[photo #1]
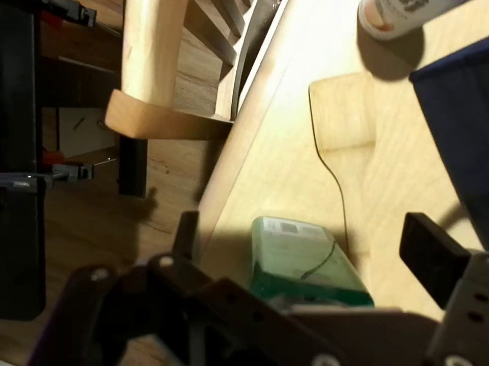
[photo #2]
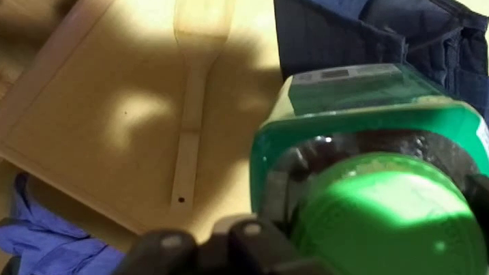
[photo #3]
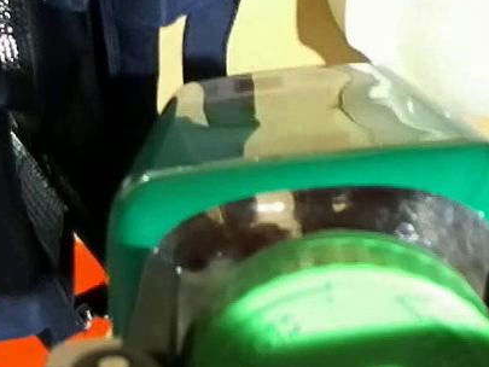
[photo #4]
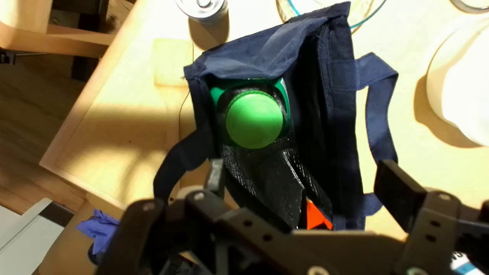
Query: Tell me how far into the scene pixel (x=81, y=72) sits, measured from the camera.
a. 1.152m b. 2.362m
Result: a
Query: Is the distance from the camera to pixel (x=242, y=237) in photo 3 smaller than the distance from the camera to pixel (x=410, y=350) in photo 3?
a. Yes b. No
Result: b
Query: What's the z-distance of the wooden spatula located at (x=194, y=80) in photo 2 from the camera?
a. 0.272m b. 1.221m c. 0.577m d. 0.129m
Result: c
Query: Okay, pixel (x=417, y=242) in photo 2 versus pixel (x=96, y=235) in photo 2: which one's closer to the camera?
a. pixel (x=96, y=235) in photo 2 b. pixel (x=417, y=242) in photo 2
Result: b
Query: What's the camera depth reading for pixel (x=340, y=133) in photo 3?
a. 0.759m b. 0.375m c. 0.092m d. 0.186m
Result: d
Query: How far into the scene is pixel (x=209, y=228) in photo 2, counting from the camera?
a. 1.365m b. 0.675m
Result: b
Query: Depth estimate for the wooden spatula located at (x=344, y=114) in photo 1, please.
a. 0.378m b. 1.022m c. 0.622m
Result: a
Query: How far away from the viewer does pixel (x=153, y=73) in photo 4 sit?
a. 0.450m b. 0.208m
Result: a
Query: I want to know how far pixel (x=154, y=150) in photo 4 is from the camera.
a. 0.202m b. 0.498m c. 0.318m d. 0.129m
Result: b
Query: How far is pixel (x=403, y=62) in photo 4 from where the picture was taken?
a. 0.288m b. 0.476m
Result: b
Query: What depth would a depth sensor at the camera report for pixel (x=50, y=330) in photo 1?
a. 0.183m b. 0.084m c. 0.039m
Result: b
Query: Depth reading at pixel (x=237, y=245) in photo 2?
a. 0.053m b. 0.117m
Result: b
